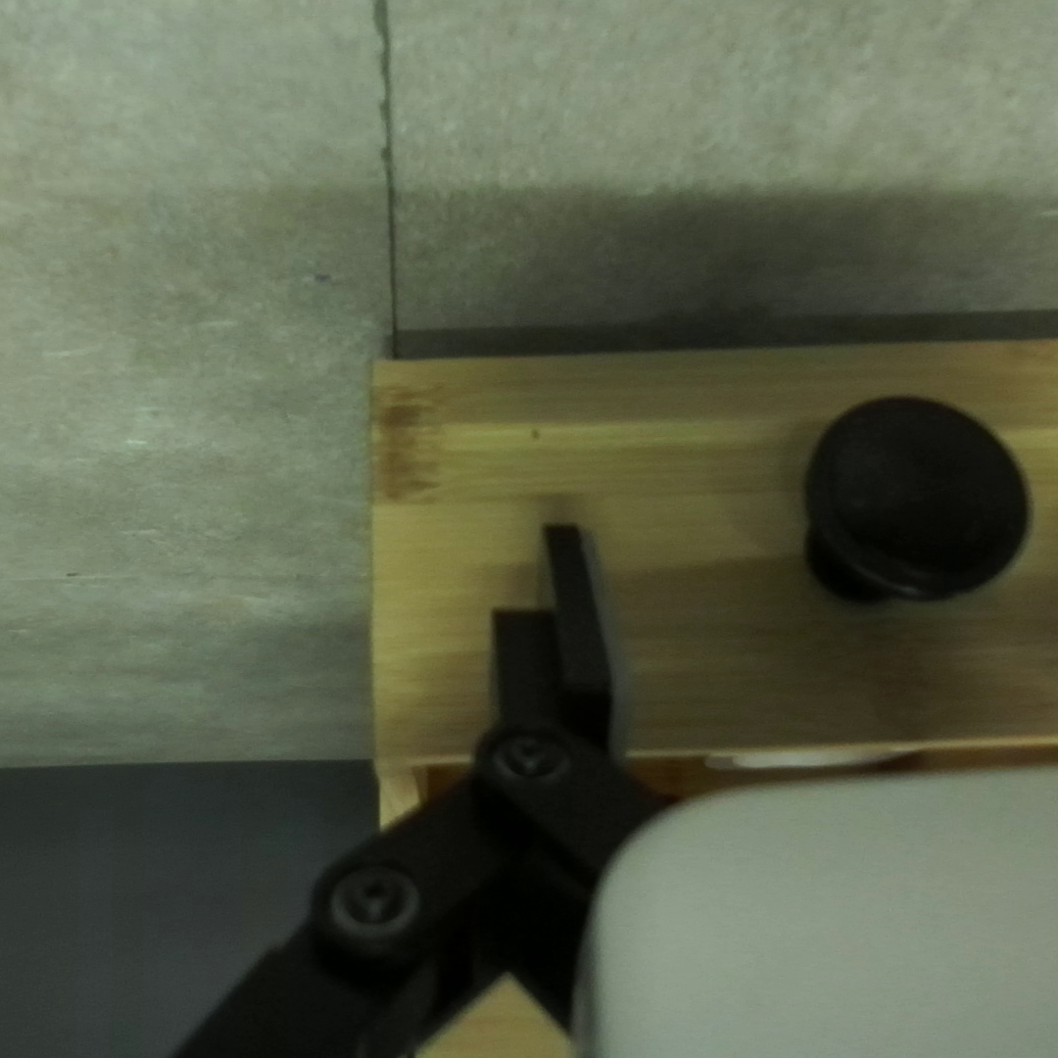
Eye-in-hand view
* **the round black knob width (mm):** 33
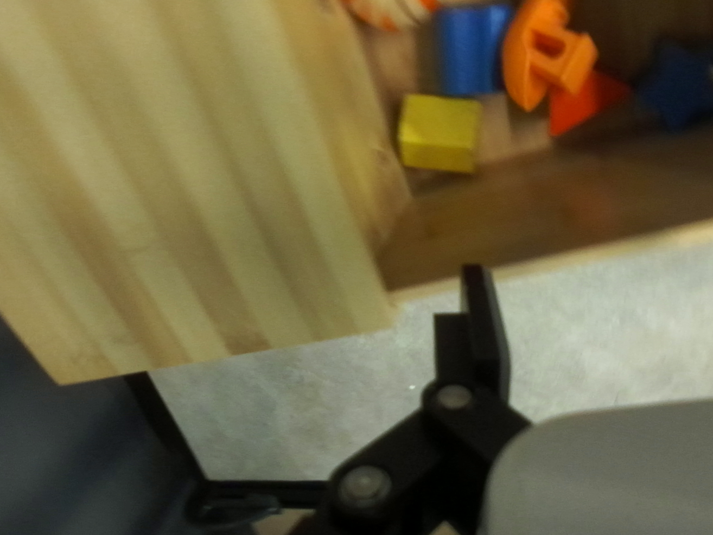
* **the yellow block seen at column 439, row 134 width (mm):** 42
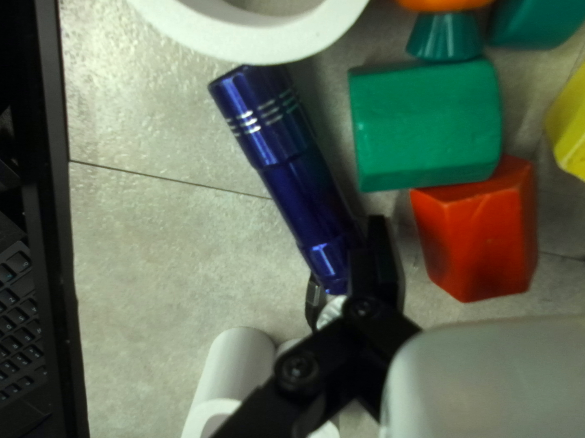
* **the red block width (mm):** 38
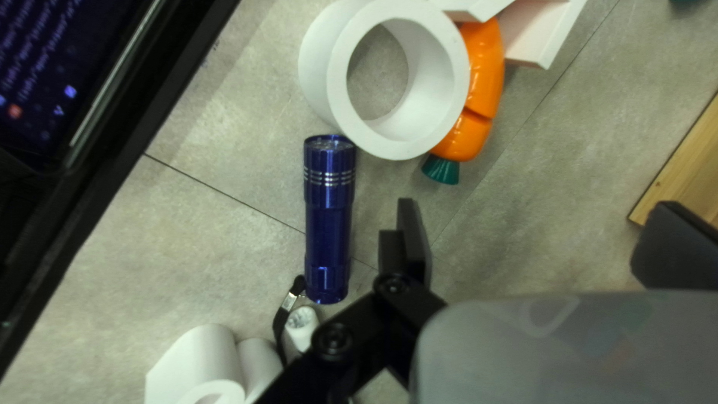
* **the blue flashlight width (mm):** 22
